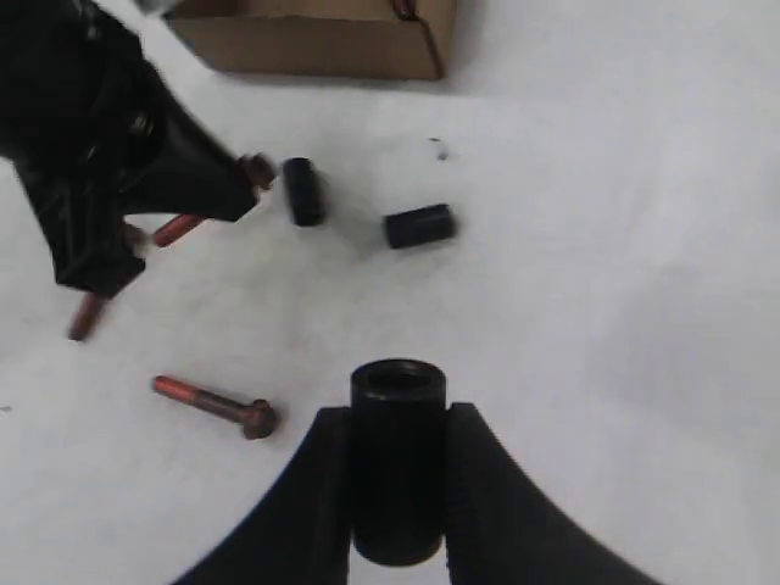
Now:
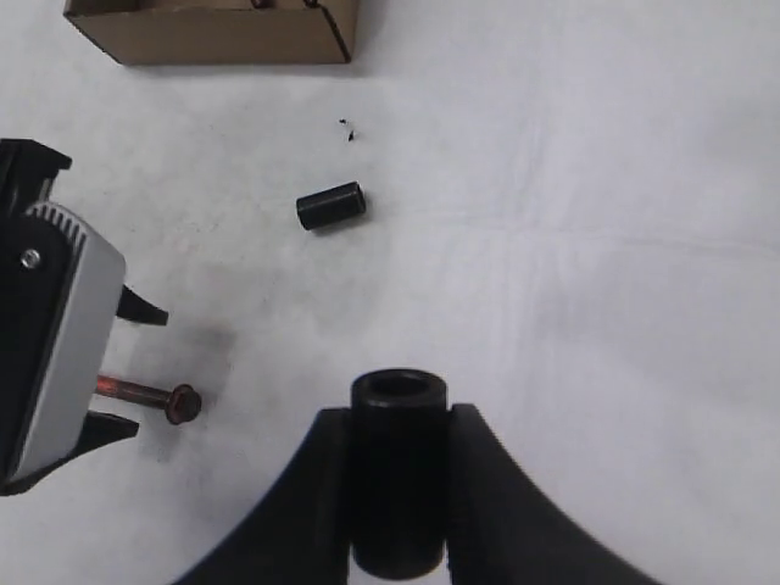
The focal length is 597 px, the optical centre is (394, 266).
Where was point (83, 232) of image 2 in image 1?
moved
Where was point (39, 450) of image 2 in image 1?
moved
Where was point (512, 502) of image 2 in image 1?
on the gripper
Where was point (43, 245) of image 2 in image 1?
moved
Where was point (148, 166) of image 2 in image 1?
hidden
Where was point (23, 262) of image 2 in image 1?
moved
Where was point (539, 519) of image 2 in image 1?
on the gripper
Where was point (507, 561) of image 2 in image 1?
on the gripper
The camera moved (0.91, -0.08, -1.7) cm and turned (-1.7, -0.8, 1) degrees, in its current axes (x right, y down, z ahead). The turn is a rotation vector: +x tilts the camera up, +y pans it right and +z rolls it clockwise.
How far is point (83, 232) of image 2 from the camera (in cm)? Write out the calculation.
Match in image 1: it moved, so can't triangulate
Depth by eye ≈ 17.2 cm
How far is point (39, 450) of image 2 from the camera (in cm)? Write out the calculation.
Match in image 1: it moved, so can't triangulate
Depth by eye ≈ 17.0 cm
